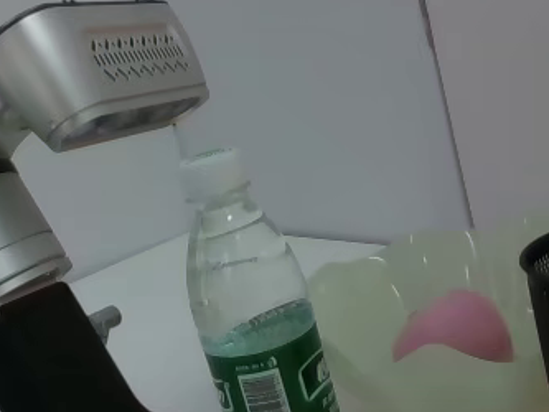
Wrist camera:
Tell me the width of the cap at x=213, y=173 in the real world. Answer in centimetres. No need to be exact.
Just about 2 centimetres.
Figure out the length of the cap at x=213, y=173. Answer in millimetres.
Roughly 30 millimetres at its longest.
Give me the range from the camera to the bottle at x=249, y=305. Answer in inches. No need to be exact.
Its depth is about 19 inches.
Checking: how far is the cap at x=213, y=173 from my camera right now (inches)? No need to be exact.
19 inches.
